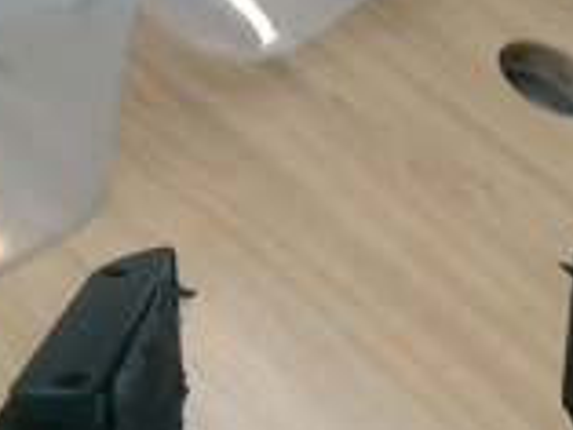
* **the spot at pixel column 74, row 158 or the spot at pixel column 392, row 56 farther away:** The spot at pixel column 392, row 56
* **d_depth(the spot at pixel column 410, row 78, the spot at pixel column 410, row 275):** 2.6 in
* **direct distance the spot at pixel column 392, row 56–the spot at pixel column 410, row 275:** 4.4 in
